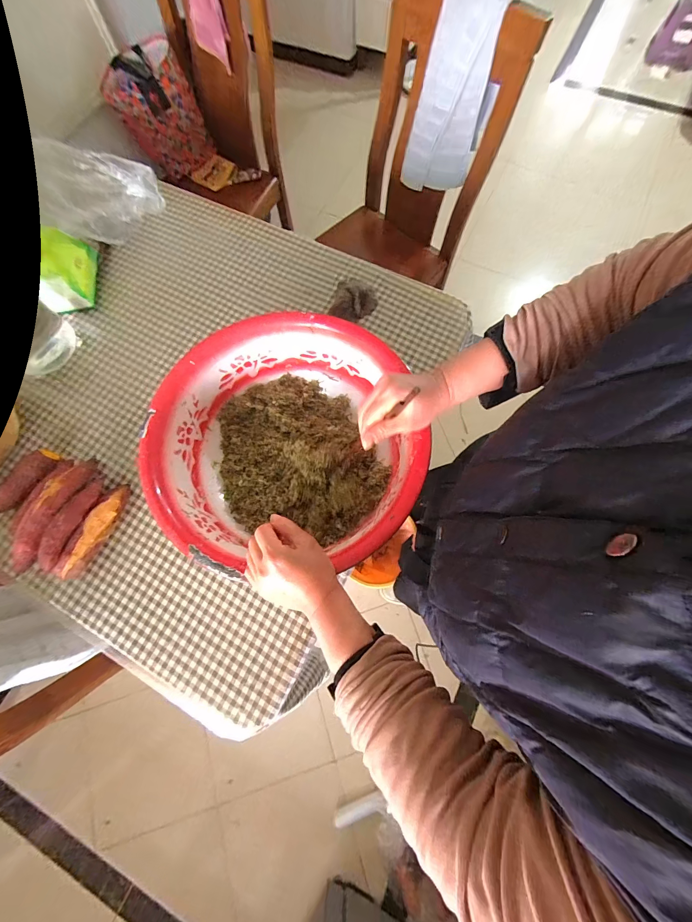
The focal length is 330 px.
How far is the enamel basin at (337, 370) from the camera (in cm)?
50.2
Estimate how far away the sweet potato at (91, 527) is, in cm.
52.1
